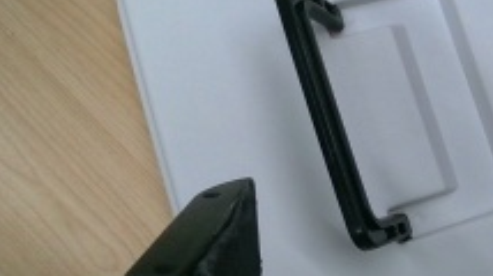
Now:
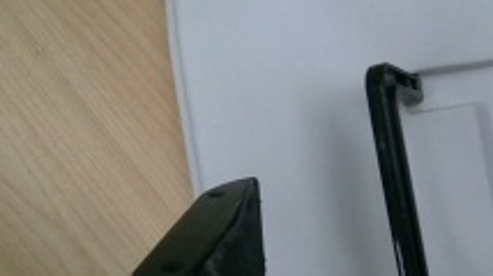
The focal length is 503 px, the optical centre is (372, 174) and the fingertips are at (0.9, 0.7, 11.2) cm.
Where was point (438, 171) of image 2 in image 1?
[365, 86]
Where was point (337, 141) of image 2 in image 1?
[268, 74]
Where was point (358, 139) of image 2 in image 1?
[284, 68]
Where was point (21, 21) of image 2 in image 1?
out of view
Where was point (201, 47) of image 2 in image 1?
[143, 4]
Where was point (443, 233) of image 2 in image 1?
[376, 140]
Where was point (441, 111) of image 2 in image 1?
[361, 34]
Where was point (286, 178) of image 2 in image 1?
[231, 116]
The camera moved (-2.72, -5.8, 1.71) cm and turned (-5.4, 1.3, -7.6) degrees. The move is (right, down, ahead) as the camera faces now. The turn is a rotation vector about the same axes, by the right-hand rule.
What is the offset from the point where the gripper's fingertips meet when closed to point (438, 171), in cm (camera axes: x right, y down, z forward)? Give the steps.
In image 1: (365, 86)
Lens distortion: small
Corrected for the turn = (365, 86) rotated by (5.4, -1.3, 7.6) degrees = (368, 35)
Shift in y = 35 - 171 = -136 px
Pixels from centre = 35 - 174 = -139 px
Depth = (focal length * move down - pixels from centre * move ahead) / shift = (503 * (-5.8) - (-139) * 1.71) / (-136) = (-2917.4 - (-237.69)) / (-136) = -2679.71 / (-136) = 19.7 cm
Right of the camera = (x - centre x) * depth / focal length = (438 - 372) * 19.7 / 503 = 2.6 cm
Down from the camera = (y - centre y) * depth / focal length = (171 - 174) * 19.7 / 503 = -0.1 cm
From the fingertips = (right, down, depth) - fingertips = (2.6, -0.1, 19.7) - (0.9, 0.7, 11.2) = (1.7, -0.8, 8.5) cm
Is that point where the fingertips would close? no
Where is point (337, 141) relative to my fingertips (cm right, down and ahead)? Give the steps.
In image 1: (268, 74)
Lens distortion: small
Corrected for the turn = (268, 74) rotated by (5.4, -1.3, 7.6) degrees = (271, 9)
Shift in y = 9 - 141 = -132 px
Pixels from centre = 9 - 174 = -165 px
Depth = (focal length * move down - pixels from centre * move ahead) / shift = (503 * (-5.8) - (-165) * 1.71) / (-132) = (-2917.4 - (-282.15)) / (-132) = -2635.25 / (-132) = 20.0 cm
Right of the camera = (x - centre x) * depth / focal length = (337 - 372) * 20.0 / 503 = -1.4 cm
Down from the camera = (y - centre y) * depth / focal length = (141 - 174) * 20.0 / 503 = -1.3 cm
From the fingertips = (right, down, depth) - fingertips = (-1.4, -1.3, 20.0) - (0.9, 0.7, 11.2) = (-2.3, -2.0, 8.8) cm
Is that point where the fingertips would close? no
